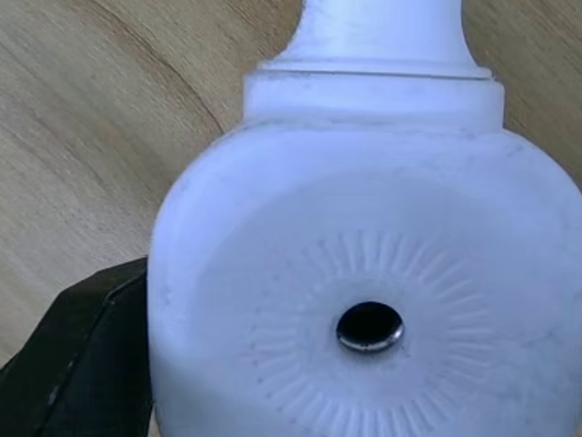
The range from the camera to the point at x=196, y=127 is 108 millimetres.
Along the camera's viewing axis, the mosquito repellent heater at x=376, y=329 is 77 millimetres out.
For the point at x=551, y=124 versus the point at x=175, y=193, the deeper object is the point at x=551, y=124.
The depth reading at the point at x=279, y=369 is 76 millimetres.
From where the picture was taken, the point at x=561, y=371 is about 75 millimetres away.
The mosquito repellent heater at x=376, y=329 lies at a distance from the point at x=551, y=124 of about 55 millimetres.
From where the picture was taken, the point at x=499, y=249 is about 71 millimetres away.
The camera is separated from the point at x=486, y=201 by 69 millimetres.
